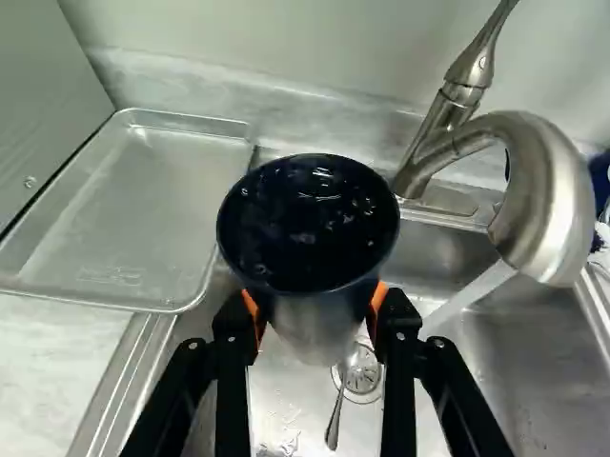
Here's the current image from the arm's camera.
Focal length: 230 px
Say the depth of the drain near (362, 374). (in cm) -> 42.9 cm
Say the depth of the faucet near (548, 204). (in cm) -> 12.2 cm
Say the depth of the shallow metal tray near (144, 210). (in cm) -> 30.4 cm
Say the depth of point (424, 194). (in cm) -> 37.3 cm
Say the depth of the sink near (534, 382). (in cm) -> 35.8 cm
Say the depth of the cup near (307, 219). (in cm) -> 14.7 cm
